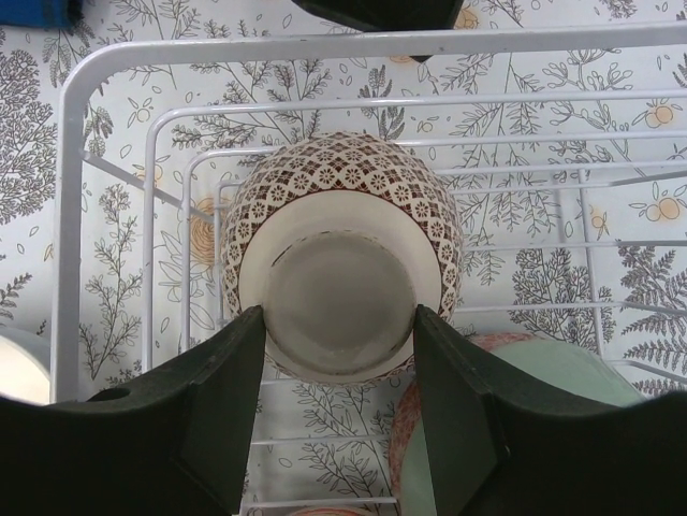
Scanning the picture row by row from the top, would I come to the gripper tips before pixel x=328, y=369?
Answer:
Yes.
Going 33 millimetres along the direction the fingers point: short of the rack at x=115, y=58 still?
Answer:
Yes.
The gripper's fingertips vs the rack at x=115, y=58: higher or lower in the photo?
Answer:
Lower.
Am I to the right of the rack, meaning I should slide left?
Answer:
Yes.
